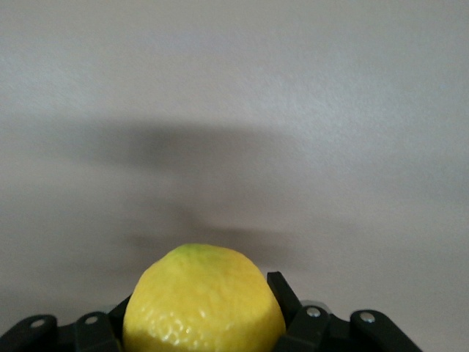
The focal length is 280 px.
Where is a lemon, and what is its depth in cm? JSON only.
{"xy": [204, 298], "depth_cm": 9.6}
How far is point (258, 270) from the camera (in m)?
0.12
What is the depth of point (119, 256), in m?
0.21
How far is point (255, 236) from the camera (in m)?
0.20
